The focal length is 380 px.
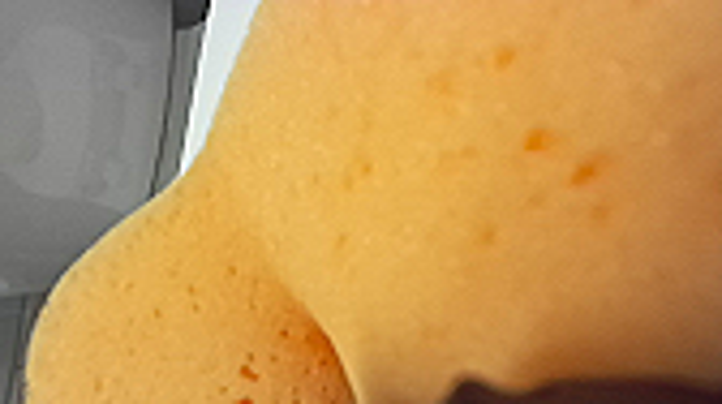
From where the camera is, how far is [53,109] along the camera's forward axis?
1.019ft

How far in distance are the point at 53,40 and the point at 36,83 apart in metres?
0.04

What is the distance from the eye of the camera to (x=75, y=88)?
1.044 ft

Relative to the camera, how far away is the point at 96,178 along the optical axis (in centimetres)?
33.5

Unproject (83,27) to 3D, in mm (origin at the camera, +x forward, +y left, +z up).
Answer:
(317, 227, 151)

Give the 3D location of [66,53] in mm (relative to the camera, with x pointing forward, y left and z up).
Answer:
(313, 239, 127)

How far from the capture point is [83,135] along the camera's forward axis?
32.5 centimetres

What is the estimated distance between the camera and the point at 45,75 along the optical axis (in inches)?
12.01

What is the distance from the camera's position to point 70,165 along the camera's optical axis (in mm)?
325

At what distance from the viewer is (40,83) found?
0.30 meters

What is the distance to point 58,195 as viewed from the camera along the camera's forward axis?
12.81 inches
